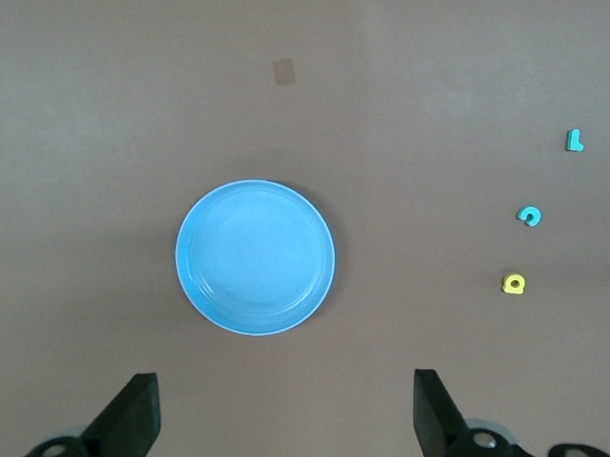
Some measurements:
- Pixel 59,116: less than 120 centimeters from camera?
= yep
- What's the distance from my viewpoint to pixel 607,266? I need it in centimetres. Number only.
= 54.2
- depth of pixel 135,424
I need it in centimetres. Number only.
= 13.2
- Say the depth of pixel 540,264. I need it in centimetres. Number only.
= 54.6
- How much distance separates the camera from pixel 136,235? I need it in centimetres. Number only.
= 56.6
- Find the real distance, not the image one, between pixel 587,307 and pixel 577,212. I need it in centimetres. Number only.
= 12.8
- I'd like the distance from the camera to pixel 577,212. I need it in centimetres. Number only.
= 53.2
